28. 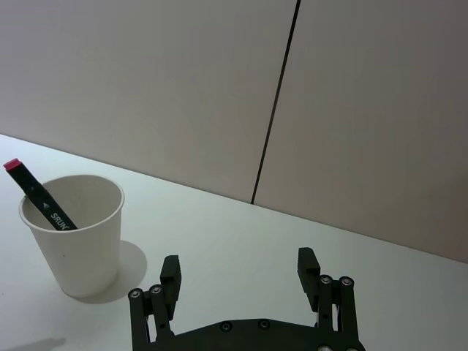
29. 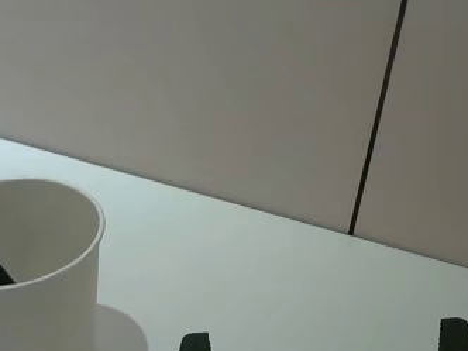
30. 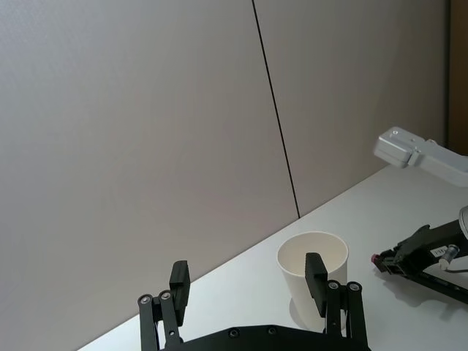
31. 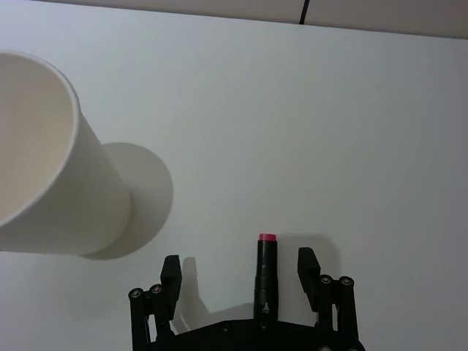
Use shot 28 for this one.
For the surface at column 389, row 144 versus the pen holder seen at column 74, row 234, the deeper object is the surface at column 389, row 144.
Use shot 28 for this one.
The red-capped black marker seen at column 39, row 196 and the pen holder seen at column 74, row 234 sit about 5.3 cm from each other.
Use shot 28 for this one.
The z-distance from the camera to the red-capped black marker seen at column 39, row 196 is 25.8 cm.
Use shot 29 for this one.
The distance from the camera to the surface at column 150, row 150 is 51.9 cm.
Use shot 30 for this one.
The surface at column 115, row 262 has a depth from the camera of 46.2 cm.
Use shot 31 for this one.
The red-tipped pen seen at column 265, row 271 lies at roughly 19.0 cm from the camera.
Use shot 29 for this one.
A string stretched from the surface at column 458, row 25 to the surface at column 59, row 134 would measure 37.0 cm.
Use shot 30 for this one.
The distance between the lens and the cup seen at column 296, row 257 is 39.5 cm.
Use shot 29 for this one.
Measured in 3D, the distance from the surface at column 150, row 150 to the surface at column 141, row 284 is 13.8 cm.
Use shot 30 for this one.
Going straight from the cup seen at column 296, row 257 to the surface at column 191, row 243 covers 21.0 cm.
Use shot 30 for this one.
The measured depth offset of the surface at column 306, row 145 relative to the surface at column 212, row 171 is 9.9 cm.
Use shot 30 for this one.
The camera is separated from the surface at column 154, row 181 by 47.2 cm.
